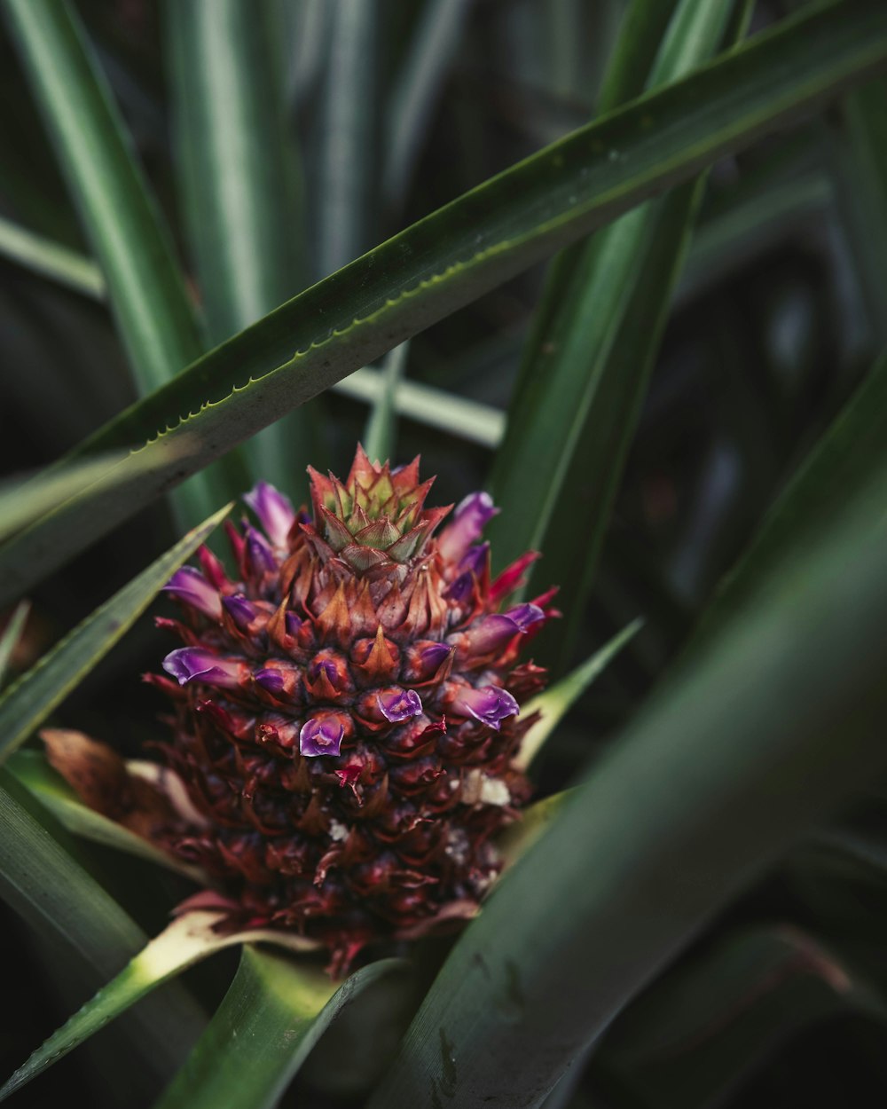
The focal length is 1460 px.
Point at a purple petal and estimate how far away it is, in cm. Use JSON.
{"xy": [202, 668], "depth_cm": 30.2}
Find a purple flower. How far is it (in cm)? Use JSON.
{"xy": [501, 628], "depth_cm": 31.4}
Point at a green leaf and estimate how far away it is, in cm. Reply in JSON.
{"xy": [568, 695], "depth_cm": 34.4}
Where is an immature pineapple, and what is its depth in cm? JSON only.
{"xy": [351, 709], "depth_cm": 30.4}
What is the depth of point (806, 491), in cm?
35.6
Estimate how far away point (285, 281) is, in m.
0.407
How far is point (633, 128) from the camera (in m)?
0.282
